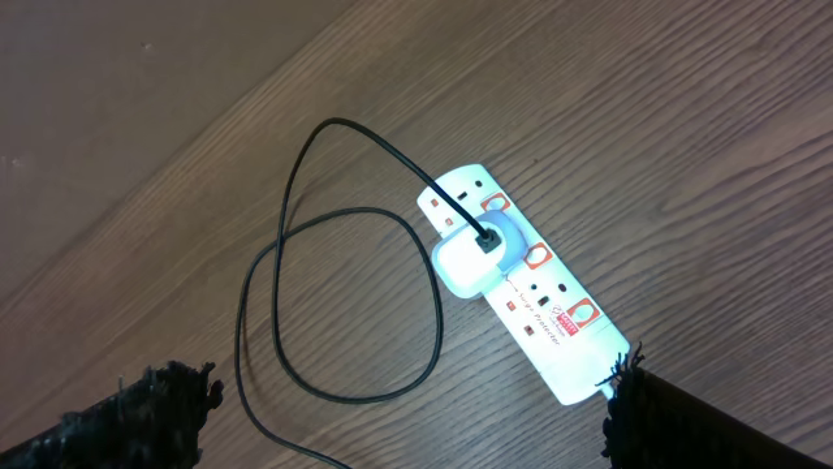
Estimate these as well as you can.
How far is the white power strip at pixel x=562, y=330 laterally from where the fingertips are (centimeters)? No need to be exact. right 11 cm
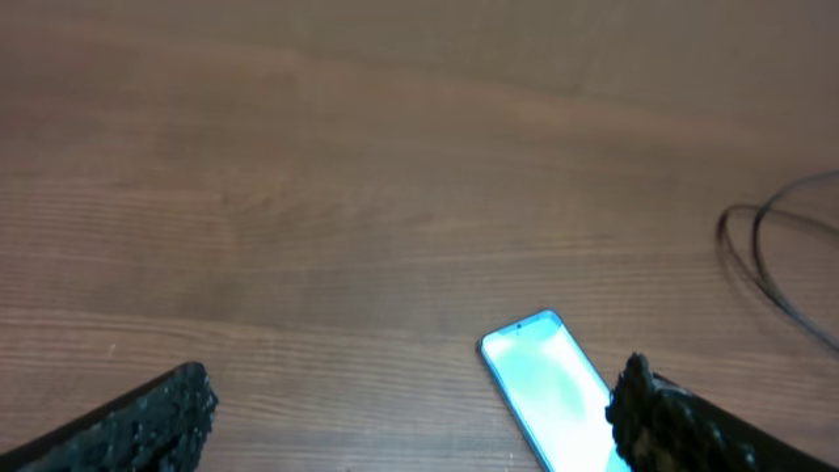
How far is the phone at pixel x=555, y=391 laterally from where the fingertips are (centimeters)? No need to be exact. right 10 cm
